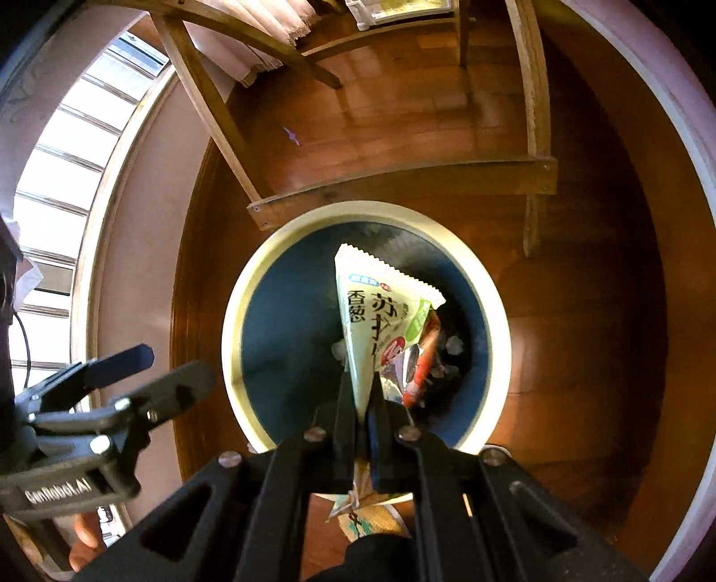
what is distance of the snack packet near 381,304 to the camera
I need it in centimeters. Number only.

12.4

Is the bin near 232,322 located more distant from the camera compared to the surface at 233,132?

no

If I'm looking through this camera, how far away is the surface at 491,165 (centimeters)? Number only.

25.7

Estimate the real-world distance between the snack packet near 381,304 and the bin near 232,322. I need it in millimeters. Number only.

174

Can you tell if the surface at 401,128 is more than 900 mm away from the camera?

no

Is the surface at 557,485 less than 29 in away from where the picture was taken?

yes

